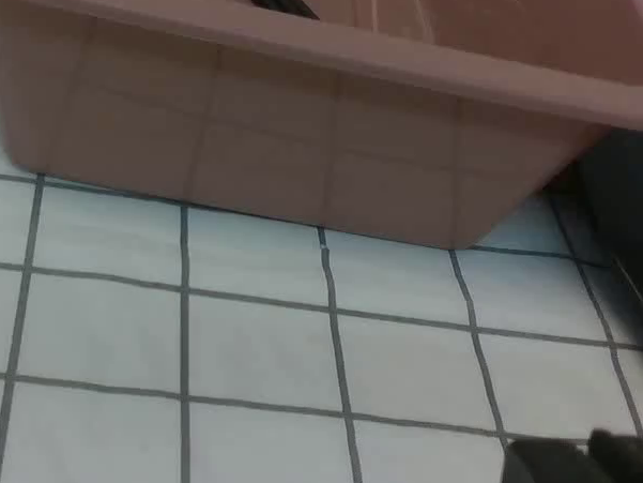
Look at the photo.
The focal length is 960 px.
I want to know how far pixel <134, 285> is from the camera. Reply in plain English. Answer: That's 28.2 cm.
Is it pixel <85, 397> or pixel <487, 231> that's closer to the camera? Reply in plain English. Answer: Pixel <85, 397>, by the look of it.
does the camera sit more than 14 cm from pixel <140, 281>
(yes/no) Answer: Yes.
